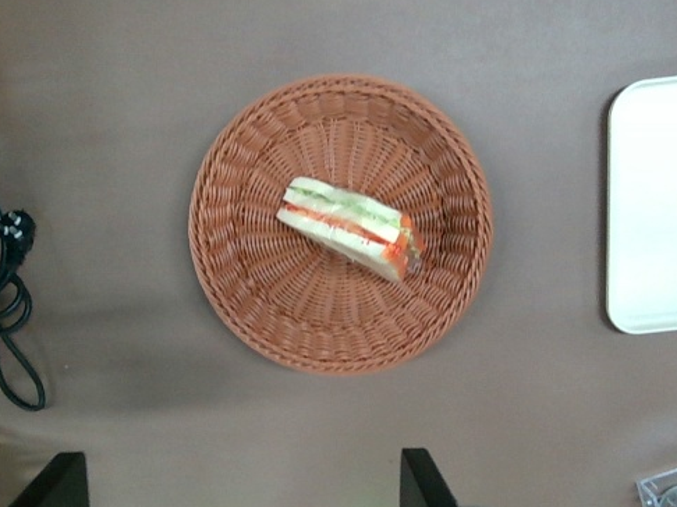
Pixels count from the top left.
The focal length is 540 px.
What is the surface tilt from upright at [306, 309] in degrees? 85
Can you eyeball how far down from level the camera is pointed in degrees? 79
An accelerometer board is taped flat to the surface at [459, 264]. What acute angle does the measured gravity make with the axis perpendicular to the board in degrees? 59
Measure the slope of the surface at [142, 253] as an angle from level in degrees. 0
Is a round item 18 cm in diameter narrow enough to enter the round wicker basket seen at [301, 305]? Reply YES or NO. YES
